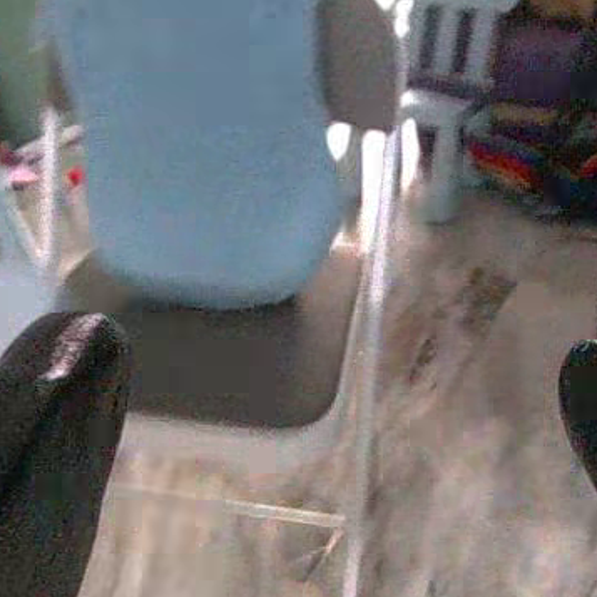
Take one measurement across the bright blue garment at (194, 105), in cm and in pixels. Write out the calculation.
Actual size ≈ 24.6 cm
Opposite edges: (82, 118), (318, 92)
Size in the image = sqrt((318 - 82)^2 + (118 - 92)^2) = 237 px
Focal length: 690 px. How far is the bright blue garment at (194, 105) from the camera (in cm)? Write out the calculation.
Distance = focal length * actual size / size in the image = 690 * 24.6 / 237 = 71.6 cm
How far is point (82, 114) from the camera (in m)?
0.709
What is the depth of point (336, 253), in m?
0.861
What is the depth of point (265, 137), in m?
0.699
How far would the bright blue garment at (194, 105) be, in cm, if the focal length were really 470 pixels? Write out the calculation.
Distance = focal length * actual size / size in the image = 470 * 24.6 / 237 = 48.8 cm
